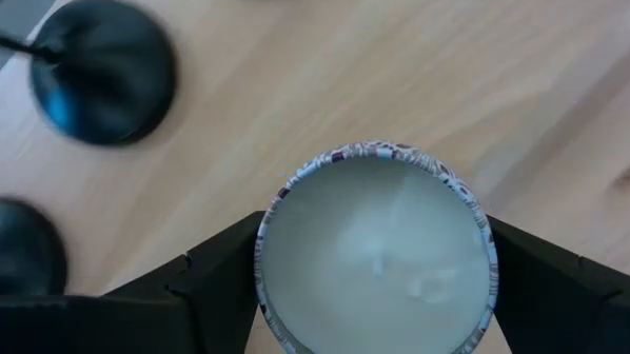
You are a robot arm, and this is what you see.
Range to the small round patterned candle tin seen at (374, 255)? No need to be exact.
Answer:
Maybe 0.09 m.
